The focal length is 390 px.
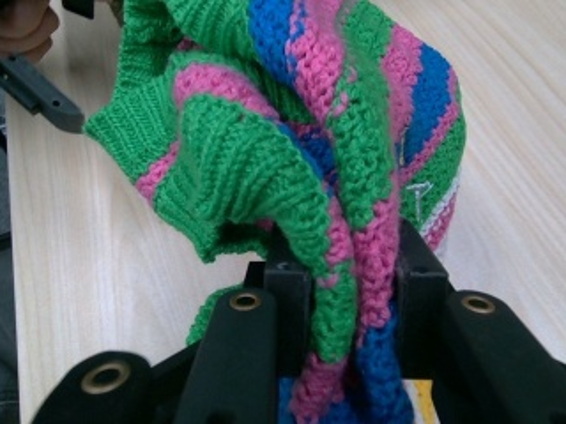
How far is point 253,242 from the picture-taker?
107mm

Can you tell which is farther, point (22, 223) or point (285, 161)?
point (22, 223)

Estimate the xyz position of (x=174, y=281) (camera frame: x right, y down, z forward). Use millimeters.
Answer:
(-61, 40, 221)

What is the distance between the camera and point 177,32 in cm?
11.8

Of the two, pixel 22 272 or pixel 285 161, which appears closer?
pixel 285 161

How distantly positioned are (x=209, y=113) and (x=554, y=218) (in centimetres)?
21.7

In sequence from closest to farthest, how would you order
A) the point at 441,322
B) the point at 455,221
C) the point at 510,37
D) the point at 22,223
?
1. the point at 441,322
2. the point at 455,221
3. the point at 22,223
4. the point at 510,37

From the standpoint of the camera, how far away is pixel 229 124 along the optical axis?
0.078m

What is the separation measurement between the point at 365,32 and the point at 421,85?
0.023 metres

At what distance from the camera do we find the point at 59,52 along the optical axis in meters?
0.328

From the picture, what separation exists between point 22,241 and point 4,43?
119 millimetres

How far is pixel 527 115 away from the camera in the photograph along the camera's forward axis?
0.245 metres

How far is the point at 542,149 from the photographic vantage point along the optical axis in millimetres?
233

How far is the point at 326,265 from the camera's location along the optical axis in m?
0.075

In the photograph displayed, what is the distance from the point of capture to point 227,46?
9.0cm

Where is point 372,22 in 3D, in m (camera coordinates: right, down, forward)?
(0.026, -0.055, 0.109)

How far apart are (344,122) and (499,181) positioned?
0.192 metres

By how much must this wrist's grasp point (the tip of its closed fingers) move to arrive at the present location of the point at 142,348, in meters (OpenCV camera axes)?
(-0.088, 0.066, 0.094)

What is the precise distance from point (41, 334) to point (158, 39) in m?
0.182

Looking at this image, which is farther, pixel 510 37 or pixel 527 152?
pixel 510 37

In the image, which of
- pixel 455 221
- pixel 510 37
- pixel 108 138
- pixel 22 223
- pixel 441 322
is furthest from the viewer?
pixel 510 37

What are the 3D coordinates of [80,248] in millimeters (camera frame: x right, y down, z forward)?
(-123, 22, 239)

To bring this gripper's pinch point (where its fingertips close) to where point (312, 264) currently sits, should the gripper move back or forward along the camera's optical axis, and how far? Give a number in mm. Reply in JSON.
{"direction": "back", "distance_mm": 36}

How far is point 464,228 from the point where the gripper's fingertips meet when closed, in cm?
13.7

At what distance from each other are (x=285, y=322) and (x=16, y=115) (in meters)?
0.316

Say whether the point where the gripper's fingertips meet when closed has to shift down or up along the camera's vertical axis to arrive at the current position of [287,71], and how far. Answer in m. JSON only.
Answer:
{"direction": "up", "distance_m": 0.036}

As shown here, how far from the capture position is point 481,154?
0.774ft
